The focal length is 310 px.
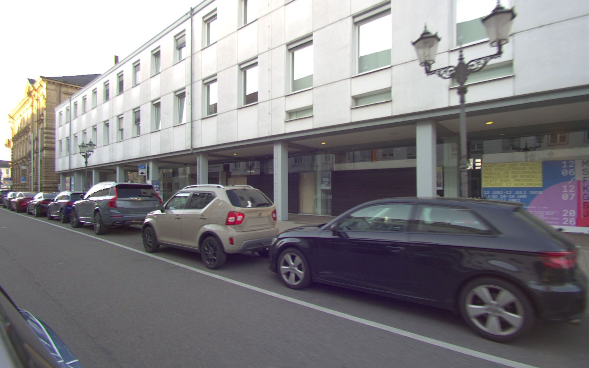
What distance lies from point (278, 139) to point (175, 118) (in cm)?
928

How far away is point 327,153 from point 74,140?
31603 mm

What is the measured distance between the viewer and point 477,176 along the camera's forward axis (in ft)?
62.6

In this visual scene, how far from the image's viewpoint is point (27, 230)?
11.5m

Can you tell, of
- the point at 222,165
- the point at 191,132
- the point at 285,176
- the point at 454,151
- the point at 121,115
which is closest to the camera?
the point at 454,151

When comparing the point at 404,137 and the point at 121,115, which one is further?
the point at 121,115

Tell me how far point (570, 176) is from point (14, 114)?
85.0 metres

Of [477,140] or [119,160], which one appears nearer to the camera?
[477,140]

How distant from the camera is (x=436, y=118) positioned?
937 cm

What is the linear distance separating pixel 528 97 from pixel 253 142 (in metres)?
10.2

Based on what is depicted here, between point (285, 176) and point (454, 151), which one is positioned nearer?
point (454, 151)

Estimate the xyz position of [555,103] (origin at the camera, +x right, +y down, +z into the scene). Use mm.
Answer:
(6753, -1973, 7777)

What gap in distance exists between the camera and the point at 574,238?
2.95 meters

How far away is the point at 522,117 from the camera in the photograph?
362 inches

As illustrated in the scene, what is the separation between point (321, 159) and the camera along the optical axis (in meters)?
15.9

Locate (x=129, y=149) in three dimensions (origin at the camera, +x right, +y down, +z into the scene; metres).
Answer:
(-12.43, -2.52, 23.67)

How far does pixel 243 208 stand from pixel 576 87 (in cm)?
801

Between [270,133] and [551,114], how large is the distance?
9.57 metres

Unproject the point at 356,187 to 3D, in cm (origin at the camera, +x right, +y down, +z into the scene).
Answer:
(307, 22, 1406)

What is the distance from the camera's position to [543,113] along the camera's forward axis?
8.74 m

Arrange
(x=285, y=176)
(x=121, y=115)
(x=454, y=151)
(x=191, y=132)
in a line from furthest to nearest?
1. (x=121, y=115)
2. (x=191, y=132)
3. (x=285, y=176)
4. (x=454, y=151)

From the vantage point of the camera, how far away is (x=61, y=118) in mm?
38390

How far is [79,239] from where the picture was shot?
9.27 m
